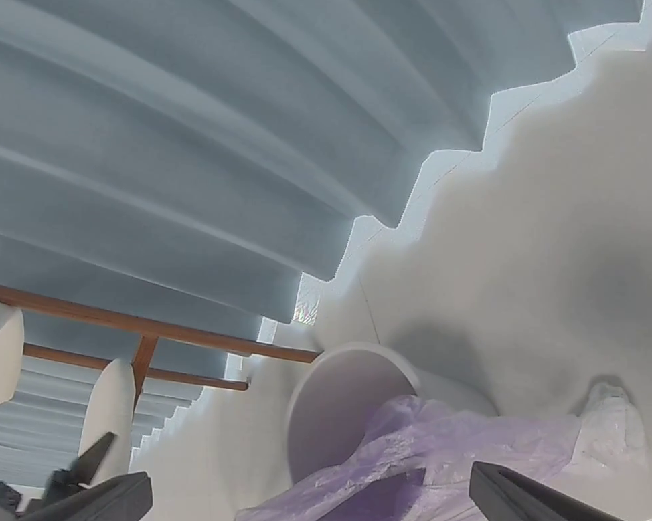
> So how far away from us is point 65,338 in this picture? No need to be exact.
29 inches
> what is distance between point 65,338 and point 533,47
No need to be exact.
46 inches
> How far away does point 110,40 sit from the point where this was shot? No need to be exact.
14 inches
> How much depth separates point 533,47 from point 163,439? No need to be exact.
30 inches
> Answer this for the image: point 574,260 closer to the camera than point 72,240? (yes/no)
yes
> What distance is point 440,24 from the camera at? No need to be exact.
20 inches
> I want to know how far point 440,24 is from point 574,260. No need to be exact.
17 inches
